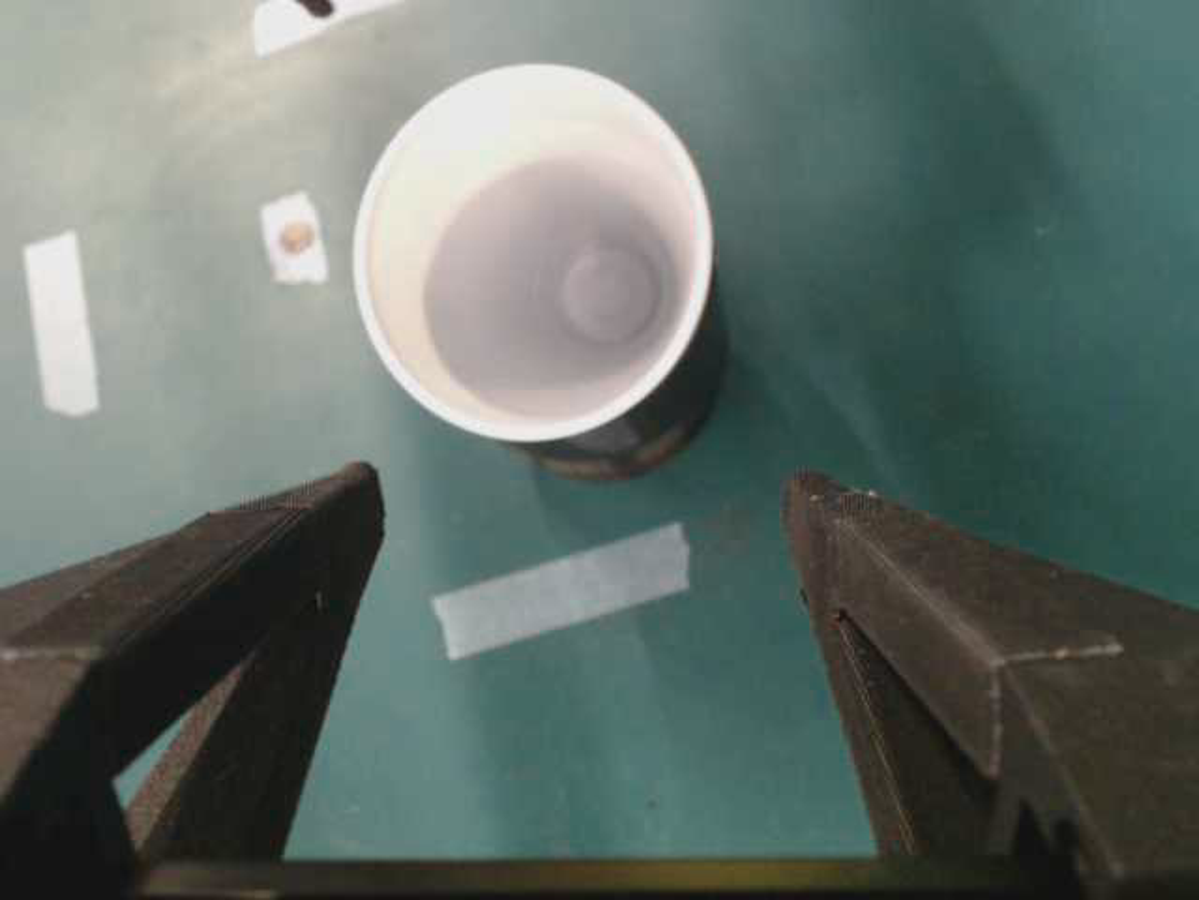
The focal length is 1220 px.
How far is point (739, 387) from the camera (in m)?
0.336
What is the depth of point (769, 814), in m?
0.305
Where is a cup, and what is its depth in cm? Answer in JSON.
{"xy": [534, 255], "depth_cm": 32.4}
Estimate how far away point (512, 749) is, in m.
0.322
